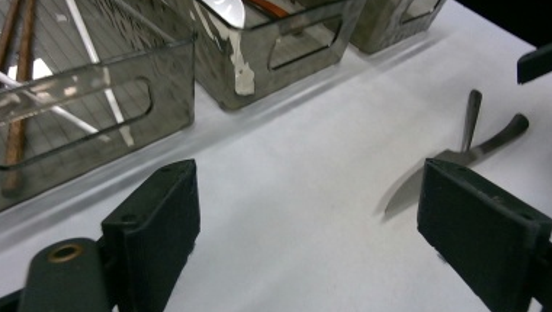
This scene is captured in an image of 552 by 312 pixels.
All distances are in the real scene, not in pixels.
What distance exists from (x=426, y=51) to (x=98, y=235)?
0.389 meters

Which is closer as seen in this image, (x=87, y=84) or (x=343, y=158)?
(x=87, y=84)

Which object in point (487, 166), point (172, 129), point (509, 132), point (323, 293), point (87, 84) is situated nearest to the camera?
point (87, 84)

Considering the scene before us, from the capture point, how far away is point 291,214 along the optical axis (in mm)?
213

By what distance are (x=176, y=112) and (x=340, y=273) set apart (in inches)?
5.94

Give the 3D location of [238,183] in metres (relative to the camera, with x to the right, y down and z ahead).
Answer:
(-0.025, 0.019, 0.219)

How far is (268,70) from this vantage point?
0.245m

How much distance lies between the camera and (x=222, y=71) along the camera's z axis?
8.96 inches

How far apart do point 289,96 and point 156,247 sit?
0.745 feet

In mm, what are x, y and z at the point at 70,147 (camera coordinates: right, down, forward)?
(-114, -5, 177)

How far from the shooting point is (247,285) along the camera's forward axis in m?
0.180

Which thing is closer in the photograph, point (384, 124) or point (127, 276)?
point (127, 276)

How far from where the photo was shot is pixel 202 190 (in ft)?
0.691

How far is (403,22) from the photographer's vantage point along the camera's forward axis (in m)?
0.337

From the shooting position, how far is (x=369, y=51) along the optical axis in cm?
33.8

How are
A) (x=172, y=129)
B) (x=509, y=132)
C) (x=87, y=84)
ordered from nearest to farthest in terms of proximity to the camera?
(x=87, y=84) < (x=172, y=129) < (x=509, y=132)

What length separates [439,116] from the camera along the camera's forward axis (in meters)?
0.308

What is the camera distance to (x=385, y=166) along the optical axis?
255mm

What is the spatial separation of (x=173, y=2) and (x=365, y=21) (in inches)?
7.54

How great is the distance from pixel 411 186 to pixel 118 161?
210 millimetres

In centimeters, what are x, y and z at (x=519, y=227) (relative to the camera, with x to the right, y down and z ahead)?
(5.1, 1.5, 6.4)

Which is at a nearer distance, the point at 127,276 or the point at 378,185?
the point at 127,276

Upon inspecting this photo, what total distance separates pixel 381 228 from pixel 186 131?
15.8 centimetres
